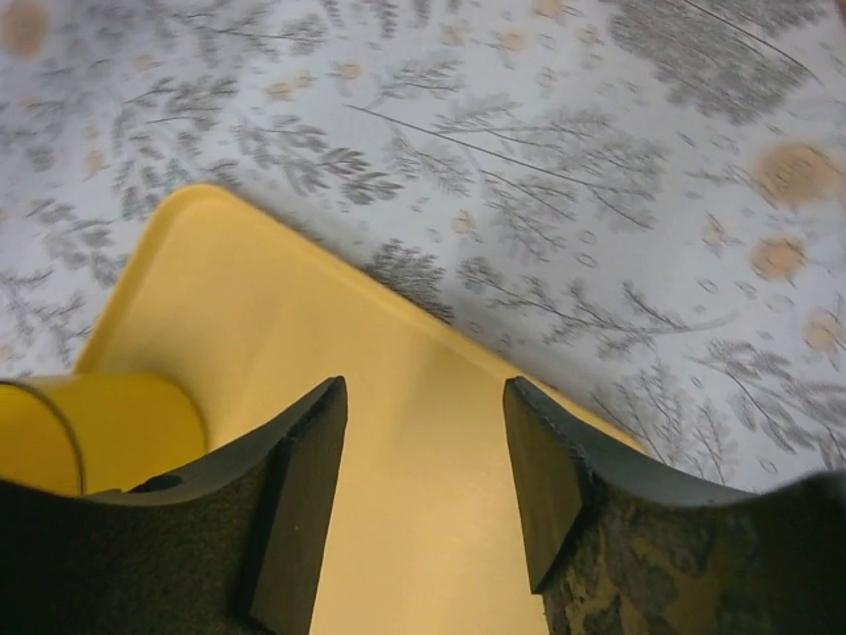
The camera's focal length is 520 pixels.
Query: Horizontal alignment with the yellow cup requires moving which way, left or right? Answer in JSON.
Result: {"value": "left"}
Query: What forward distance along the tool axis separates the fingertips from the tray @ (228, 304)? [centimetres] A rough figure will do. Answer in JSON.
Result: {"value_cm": 11}
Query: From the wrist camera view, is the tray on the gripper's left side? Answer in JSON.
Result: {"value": true}
